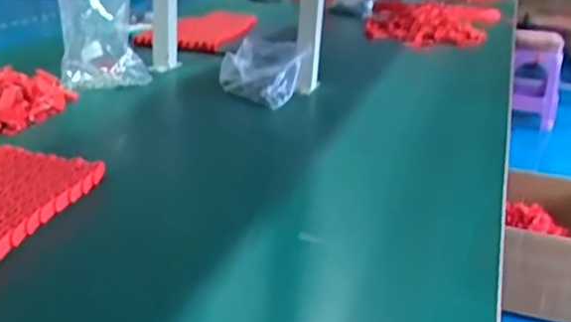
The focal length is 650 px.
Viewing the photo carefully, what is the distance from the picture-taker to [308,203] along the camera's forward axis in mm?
1579

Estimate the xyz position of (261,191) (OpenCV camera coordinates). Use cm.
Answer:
(-5.6, 7.0, 150.2)

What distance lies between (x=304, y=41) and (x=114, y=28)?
0.42m

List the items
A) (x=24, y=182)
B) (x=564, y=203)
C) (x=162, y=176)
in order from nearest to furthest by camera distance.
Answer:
(x=24, y=182) → (x=162, y=176) → (x=564, y=203)

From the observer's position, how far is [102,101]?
133.0 centimetres

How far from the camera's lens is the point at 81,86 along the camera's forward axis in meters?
1.30

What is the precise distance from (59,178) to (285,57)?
57.2 cm

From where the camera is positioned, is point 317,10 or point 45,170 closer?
point 45,170

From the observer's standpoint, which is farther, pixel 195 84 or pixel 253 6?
pixel 253 6

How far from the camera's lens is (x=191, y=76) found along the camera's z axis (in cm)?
136.1

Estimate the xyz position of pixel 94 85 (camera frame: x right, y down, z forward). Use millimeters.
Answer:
(-390, -153, 1310)

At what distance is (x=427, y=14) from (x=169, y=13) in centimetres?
83.9

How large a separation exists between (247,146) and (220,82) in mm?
167

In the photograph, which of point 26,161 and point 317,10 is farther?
point 317,10

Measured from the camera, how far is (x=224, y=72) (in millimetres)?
1274

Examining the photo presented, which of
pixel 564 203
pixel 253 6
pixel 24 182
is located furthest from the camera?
pixel 253 6

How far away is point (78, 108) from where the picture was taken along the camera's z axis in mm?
1326

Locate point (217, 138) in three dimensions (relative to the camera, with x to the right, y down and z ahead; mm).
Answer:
(-144, -48, 1378)

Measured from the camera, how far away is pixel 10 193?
0.80m

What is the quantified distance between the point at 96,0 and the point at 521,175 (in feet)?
4.82

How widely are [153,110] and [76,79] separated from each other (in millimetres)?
169

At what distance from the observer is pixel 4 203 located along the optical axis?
771mm

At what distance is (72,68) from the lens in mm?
1325
